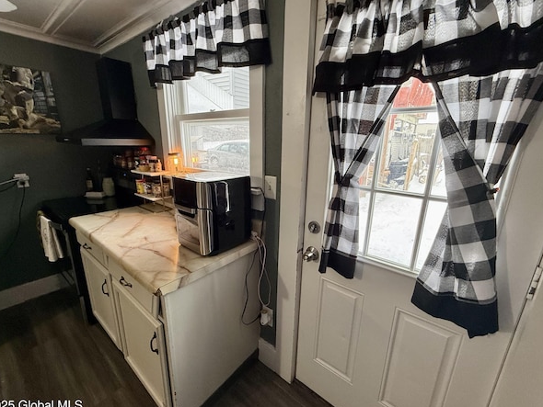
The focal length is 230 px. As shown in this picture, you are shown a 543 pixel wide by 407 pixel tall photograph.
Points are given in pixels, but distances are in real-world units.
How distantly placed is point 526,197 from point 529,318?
36 cm

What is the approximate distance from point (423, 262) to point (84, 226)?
5.99 ft

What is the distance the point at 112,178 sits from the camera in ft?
7.26

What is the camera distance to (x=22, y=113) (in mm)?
1835

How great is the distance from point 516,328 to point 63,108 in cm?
310

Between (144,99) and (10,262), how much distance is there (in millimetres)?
1757

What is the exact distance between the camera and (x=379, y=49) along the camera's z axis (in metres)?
0.79

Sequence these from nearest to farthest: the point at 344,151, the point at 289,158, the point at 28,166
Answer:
the point at 344,151 → the point at 289,158 → the point at 28,166

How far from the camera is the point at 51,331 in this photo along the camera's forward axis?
1706 mm

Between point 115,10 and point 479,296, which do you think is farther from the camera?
point 115,10

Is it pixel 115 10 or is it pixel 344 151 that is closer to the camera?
pixel 344 151

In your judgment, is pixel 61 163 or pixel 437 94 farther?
pixel 61 163

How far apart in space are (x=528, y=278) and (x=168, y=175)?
184 centimetres

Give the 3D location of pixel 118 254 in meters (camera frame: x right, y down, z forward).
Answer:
(-0.72, 0.24, 1.09)

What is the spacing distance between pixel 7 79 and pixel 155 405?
249 centimetres

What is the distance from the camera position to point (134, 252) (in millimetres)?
1122

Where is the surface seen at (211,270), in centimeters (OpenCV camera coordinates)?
(-27, 31, 105)

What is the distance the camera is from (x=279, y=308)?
133 cm

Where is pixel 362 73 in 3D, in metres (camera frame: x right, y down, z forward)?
(0.31, -0.45, 0.81)

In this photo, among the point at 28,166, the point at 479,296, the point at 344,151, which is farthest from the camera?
the point at 28,166

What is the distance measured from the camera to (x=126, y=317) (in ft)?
4.10

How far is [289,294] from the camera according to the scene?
4.13ft

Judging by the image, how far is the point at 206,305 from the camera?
111cm
